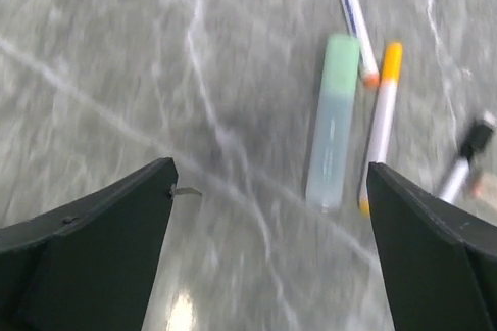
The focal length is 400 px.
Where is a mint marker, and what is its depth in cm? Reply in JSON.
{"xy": [325, 185], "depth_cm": 25.4}
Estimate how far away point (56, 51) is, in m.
0.265
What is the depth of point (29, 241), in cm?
7.3
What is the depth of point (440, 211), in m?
0.094
